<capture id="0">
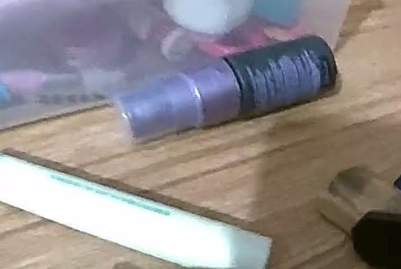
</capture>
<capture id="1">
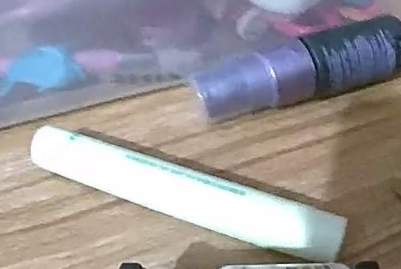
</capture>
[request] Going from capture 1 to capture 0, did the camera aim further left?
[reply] no
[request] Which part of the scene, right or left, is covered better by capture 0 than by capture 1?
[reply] right
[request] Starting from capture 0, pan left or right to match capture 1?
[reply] left
